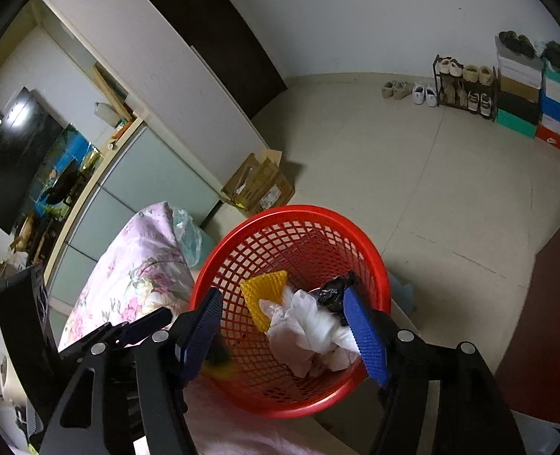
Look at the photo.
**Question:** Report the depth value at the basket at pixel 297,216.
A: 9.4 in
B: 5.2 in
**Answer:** A

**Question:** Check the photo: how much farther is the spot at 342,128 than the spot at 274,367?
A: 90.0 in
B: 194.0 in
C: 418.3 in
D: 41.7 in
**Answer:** D

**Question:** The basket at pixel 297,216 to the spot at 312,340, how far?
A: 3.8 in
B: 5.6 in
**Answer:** B

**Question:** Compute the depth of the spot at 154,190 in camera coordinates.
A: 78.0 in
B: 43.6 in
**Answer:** B

